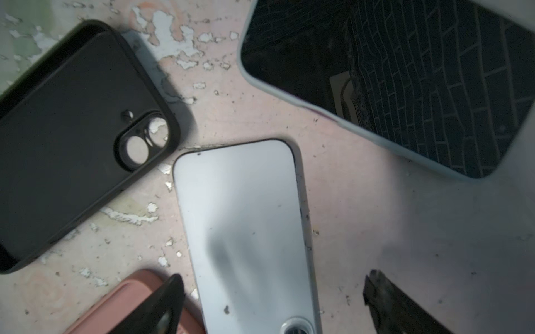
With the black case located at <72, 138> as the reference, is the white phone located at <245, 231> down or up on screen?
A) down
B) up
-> A
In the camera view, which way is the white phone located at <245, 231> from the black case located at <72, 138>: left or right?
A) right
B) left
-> A
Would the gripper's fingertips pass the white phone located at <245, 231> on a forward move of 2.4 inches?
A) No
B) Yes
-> B
